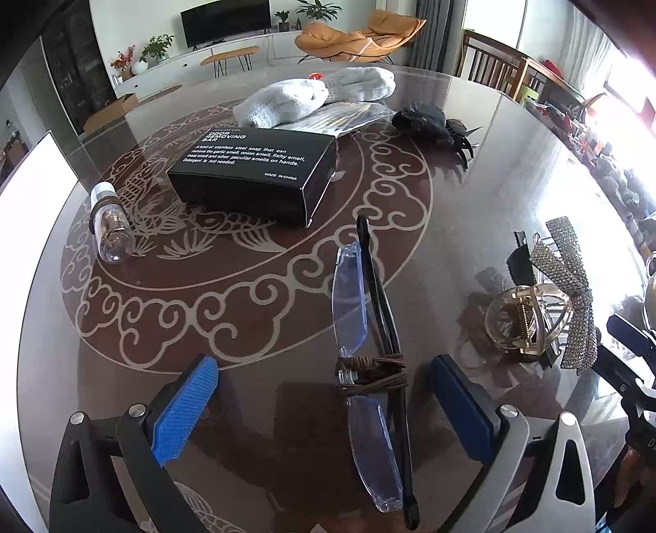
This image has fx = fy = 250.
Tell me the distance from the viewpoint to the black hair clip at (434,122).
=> 17.1 cm
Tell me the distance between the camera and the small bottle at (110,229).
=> 11.9 cm
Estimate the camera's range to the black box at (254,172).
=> 12.5 cm
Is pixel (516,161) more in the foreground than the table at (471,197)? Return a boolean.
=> False
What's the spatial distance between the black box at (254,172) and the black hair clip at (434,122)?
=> 16.3 cm
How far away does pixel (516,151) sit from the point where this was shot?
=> 21.5 cm
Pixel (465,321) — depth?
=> 12.0 cm
